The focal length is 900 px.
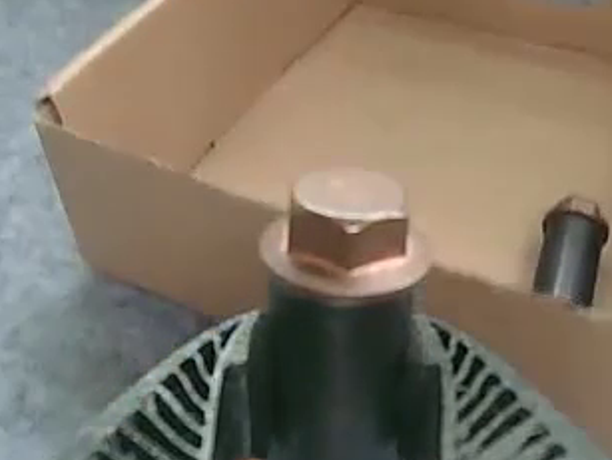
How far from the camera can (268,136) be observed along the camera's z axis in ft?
1.108

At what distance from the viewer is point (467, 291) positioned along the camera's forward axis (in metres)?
0.201

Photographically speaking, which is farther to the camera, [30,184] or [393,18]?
[393,18]

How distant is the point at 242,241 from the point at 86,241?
6.1cm

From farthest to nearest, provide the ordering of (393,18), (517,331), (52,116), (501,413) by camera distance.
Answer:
(393,18) → (52,116) → (517,331) → (501,413)

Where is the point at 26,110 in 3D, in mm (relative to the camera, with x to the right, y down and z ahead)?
(-107, -47, 370)

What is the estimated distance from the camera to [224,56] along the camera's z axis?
1.042ft

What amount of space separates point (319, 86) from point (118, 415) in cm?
26.8

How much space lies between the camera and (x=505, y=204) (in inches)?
12.10

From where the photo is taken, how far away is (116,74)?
270mm

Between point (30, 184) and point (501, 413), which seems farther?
point (30, 184)

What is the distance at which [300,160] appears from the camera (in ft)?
1.074

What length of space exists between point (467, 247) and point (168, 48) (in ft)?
0.376

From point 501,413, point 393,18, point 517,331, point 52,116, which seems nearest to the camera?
point 501,413

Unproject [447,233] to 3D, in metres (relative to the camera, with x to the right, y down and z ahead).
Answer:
(0.047, 0.002, 0.298)

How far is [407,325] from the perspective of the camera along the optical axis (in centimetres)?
11.4

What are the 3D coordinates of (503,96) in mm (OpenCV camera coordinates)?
(79, -53, 352)

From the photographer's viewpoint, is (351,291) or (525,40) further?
(525,40)

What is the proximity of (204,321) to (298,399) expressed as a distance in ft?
0.556

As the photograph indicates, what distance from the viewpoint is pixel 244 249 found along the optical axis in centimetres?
23.7

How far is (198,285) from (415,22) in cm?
18.7

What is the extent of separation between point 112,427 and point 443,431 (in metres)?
0.036

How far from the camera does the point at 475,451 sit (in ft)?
0.318
